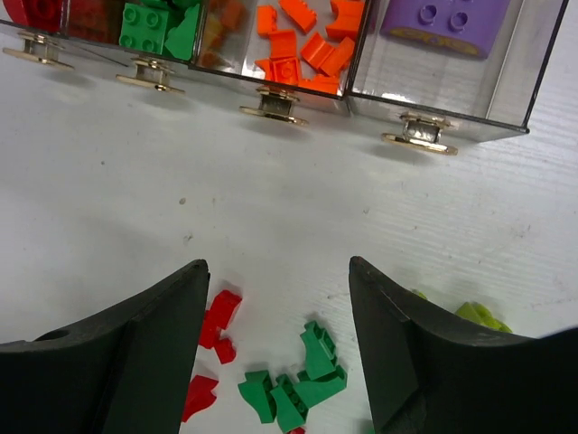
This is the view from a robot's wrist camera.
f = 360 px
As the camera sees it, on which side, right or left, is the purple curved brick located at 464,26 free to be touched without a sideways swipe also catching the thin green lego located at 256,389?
right

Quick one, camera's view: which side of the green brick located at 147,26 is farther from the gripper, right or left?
left

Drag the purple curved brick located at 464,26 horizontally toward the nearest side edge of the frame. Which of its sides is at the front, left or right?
right

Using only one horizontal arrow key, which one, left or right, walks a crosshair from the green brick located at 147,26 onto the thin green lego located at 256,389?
right

